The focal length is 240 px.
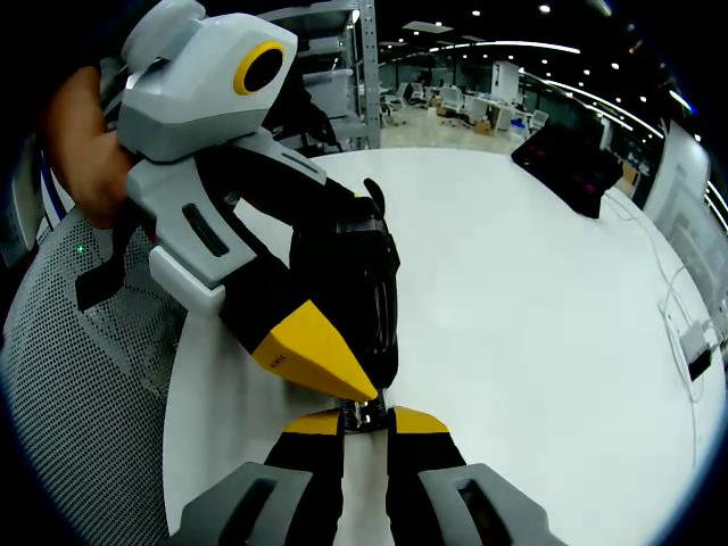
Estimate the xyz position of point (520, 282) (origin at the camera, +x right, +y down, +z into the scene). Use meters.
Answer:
(0.135, -0.005, 0.180)

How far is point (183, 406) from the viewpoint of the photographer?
12.4 cm

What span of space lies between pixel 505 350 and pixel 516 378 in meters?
0.022

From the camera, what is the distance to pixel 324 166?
39.0cm

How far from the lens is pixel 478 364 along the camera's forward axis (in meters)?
0.141

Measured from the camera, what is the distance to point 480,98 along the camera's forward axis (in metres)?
2.914

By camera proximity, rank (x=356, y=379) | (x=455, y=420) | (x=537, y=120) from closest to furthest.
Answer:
(x=356, y=379) → (x=455, y=420) → (x=537, y=120)

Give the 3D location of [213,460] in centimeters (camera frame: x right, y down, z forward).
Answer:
(-9.9, 11.1, 10.2)

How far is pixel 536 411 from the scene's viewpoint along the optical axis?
11.3 centimetres

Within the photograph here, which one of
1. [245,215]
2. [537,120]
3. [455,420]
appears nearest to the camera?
[455,420]

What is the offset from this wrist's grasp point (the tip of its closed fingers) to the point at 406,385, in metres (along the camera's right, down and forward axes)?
(0.021, -0.002, 0.013)

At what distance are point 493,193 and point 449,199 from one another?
77 millimetres

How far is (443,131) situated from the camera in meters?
2.945

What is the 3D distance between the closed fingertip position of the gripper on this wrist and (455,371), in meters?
0.056

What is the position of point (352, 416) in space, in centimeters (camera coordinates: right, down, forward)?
(-0.7, 6.5, 11.0)

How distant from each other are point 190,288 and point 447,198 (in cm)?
29.3

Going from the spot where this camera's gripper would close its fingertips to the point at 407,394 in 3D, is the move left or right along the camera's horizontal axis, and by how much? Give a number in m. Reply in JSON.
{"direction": "right", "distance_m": 0.021}

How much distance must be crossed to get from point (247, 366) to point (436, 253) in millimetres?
182

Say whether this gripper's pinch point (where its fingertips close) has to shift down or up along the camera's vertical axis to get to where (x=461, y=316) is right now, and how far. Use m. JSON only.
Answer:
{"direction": "up", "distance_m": 0.041}

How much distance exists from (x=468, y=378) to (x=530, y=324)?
7.1cm

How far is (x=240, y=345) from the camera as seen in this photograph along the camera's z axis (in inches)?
6.32

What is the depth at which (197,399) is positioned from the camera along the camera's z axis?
0.129 m

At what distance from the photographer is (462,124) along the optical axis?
331.8 centimetres

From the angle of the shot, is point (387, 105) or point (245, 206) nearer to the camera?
point (245, 206)

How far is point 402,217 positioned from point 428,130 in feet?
12.011

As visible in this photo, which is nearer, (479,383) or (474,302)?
(479,383)

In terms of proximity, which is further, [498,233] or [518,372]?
[498,233]
